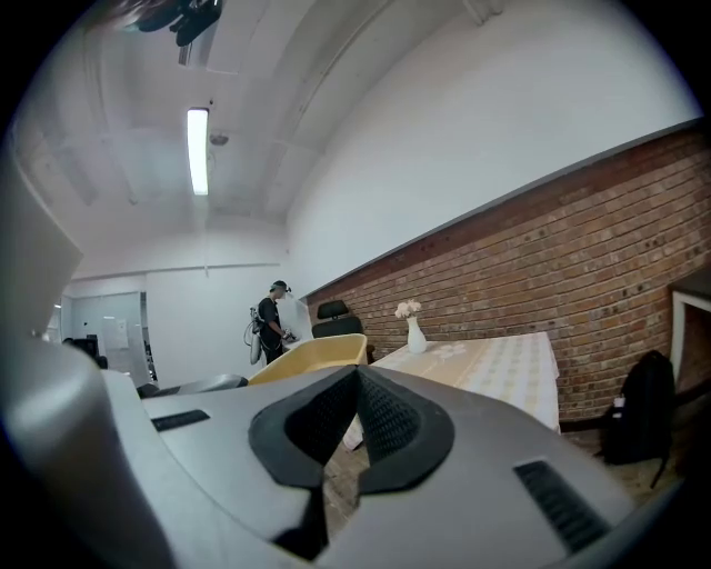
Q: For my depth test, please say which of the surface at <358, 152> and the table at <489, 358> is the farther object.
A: The surface at <358, 152>, it's more distant.
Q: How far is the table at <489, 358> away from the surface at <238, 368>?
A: Approximately 312.9 cm.
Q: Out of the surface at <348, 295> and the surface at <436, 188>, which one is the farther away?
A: the surface at <348, 295>
